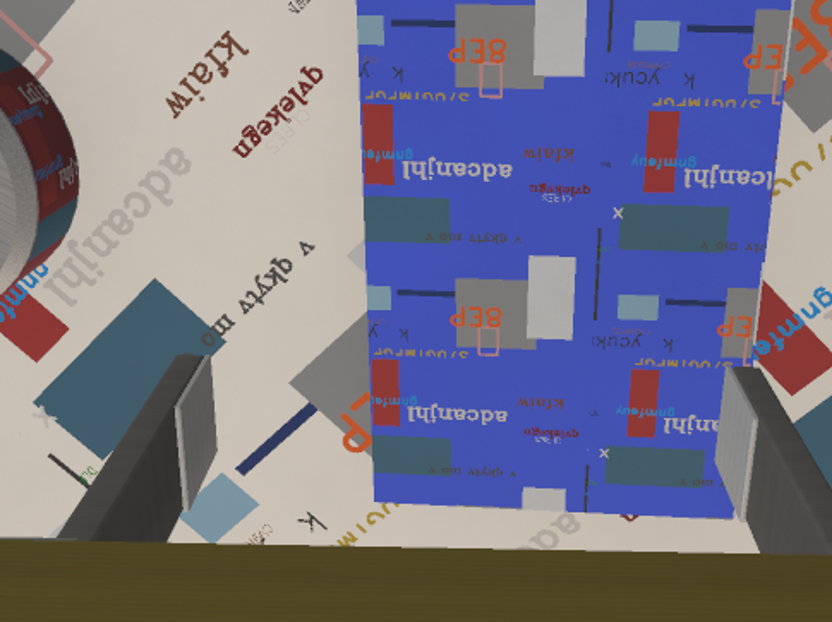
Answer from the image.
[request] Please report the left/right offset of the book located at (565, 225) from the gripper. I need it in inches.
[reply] right 1.1 inches
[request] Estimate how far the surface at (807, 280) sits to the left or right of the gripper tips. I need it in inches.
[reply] right 4.0 inches
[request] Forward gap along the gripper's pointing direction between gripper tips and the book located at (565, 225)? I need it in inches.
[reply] roughly 6.2 inches
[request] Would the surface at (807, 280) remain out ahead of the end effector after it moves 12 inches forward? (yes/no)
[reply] no
